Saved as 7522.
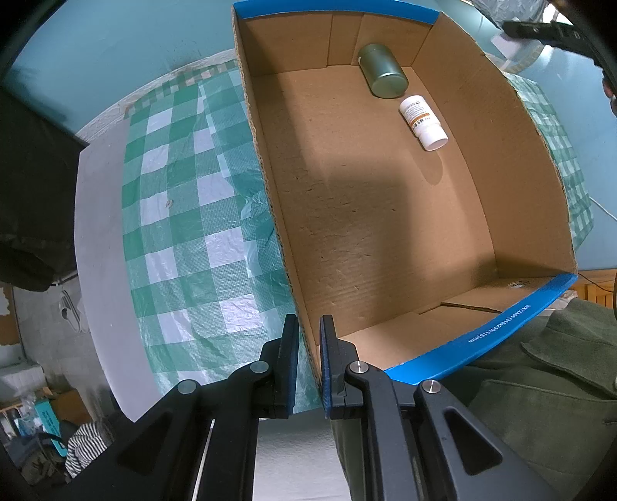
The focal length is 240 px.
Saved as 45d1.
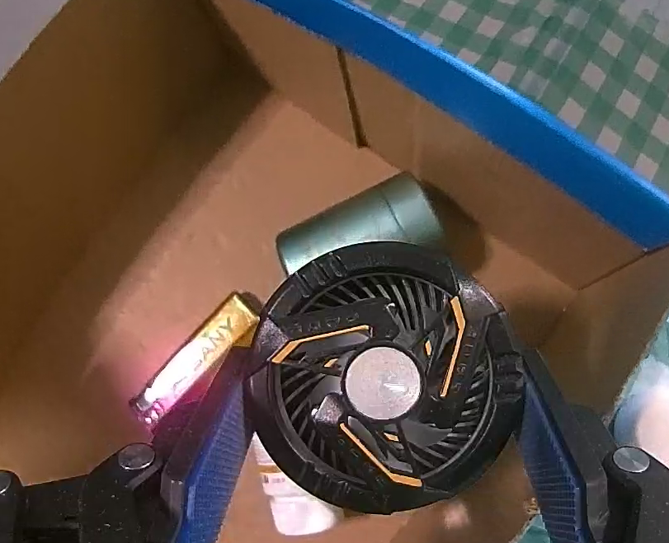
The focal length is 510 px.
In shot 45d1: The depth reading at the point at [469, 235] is 23 cm.
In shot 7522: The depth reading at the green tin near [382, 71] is 18 cm.
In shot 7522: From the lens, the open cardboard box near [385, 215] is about 20 cm away.
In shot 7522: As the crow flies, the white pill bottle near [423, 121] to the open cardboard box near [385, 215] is 11 cm.
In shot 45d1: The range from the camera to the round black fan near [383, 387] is 11 cm.
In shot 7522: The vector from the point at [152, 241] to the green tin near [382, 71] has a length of 29 cm.
